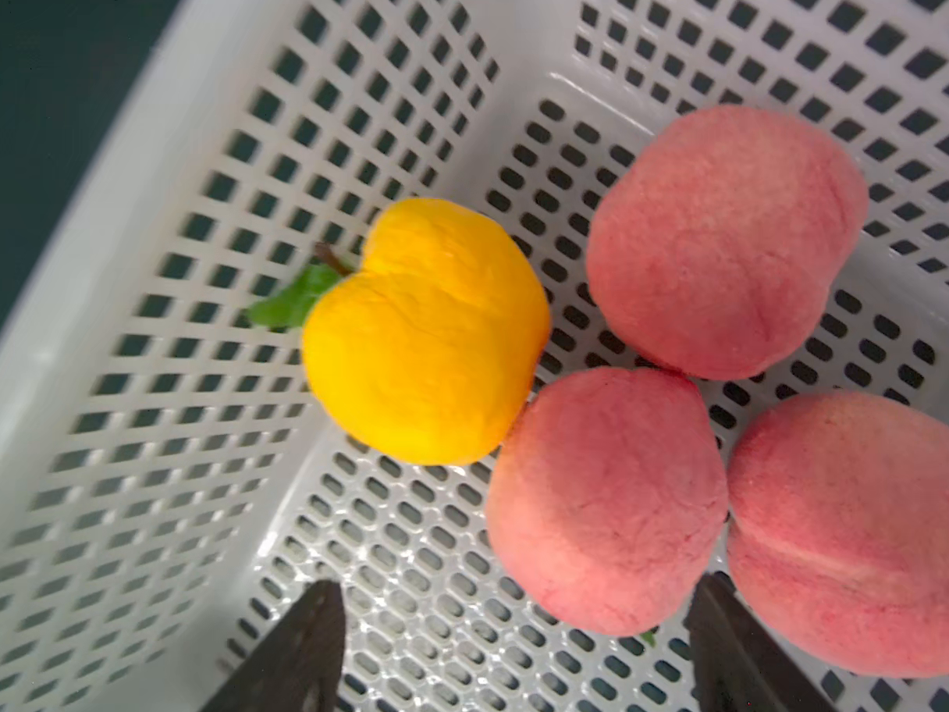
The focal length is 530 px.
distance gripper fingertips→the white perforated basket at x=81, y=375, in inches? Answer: Roughly 4.2 inches.
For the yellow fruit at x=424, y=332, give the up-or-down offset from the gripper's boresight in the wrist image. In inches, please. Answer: Estimate: 0.9 inches up.
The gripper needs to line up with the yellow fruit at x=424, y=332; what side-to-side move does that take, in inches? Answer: Best guess: 0.8 inches to the left.
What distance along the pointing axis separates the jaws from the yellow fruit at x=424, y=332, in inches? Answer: That'd be 2.2 inches.
